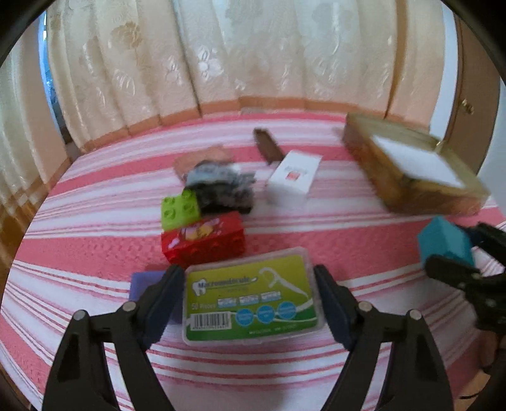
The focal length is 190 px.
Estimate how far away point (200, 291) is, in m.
0.10
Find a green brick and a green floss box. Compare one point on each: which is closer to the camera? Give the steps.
Green brick: pixel (180, 210), depth: about 14.7 cm
Green floss box: pixel (251, 303), depth: about 9.4 cm
Compare the depths: 9.4 < 14.7
Closer: green floss box
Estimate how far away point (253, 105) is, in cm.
40.7
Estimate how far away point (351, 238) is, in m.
0.16
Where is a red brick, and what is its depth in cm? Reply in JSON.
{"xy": [204, 242], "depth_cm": 13.6}
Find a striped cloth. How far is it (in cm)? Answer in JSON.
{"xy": [348, 228], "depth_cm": 17.2}
